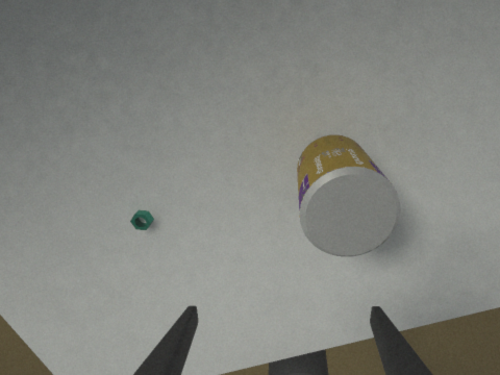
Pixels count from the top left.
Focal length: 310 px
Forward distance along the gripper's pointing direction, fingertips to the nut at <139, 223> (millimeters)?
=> The nut at <139, 223> is 213 mm ahead.
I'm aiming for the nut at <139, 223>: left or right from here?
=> Should be left.
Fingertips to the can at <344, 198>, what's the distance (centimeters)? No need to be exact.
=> Roughly 11 cm.
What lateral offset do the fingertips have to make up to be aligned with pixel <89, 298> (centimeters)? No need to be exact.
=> Maybe 25 cm left.
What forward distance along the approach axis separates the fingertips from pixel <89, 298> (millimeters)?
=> About 220 mm, forward only.
